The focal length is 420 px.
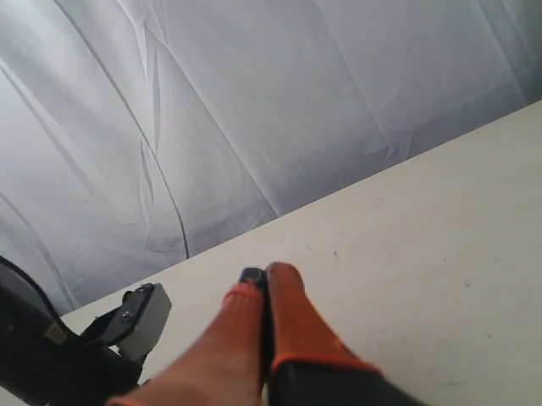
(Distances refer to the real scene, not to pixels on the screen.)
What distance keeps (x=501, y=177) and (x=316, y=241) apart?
0.249m

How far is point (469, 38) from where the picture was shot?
2.140 ft

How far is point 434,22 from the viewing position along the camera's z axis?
64.7 centimetres

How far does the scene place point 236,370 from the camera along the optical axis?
0.224ft

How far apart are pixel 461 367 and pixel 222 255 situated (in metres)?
0.461

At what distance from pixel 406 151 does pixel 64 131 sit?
24.59 inches

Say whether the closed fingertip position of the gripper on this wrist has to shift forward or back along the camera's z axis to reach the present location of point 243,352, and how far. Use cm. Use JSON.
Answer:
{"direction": "back", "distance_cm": 4.6}

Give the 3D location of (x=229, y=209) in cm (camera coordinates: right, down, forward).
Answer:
(-7.9, 4.7, 82.6)

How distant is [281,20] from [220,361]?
0.662 metres

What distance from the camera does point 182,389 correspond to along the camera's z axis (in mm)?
62

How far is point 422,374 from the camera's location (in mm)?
337

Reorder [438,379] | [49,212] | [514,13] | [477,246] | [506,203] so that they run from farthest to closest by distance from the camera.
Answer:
1. [49,212]
2. [514,13]
3. [506,203]
4. [477,246]
5. [438,379]

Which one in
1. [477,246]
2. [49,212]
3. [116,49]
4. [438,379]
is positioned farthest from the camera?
[49,212]

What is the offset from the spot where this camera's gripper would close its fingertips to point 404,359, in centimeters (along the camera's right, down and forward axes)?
(11.5, 11.6, 23.7)

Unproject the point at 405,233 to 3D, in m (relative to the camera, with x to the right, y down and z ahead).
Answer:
(0.164, 0.059, 0.508)

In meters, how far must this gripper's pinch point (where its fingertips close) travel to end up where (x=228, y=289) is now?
0.510

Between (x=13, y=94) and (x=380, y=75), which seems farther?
(x=13, y=94)

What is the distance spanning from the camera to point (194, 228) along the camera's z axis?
33.64 inches

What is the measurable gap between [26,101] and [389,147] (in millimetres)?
653

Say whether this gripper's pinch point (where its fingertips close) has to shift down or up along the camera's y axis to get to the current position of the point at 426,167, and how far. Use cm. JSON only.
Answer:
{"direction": "up", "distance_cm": 5.9}

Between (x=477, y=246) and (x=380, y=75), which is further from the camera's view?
(x=380, y=75)

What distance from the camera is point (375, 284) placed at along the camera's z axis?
0.458m

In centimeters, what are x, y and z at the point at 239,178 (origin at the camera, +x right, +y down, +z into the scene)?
(-5.9, -1.4, 79.4)

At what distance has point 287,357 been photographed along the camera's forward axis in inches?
2.87

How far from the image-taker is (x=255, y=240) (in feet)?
2.317

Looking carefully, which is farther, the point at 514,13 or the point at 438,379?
the point at 514,13

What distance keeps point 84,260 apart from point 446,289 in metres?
0.774
